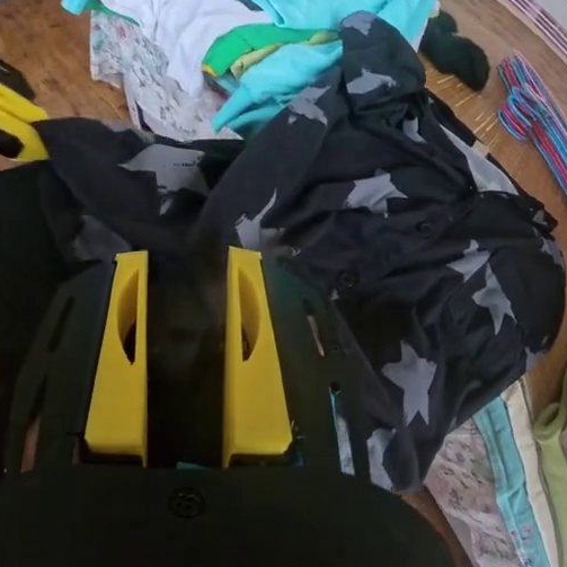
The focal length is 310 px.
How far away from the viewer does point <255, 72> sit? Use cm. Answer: About 37.4cm.
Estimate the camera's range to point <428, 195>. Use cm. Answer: About 39.7cm.
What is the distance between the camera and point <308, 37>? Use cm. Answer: About 42.7cm.
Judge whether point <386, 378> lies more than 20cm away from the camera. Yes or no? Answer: Yes.
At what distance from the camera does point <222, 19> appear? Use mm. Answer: About 373mm.
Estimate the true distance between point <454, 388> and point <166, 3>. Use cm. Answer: About 76.2cm.
